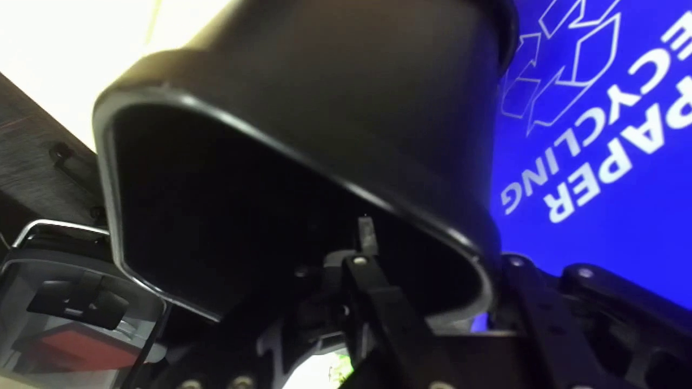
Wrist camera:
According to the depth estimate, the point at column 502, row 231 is 21.2 centimeters from the camera.
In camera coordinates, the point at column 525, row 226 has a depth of 19.5 centimeters.
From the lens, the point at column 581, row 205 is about 16.4 centimeters away.
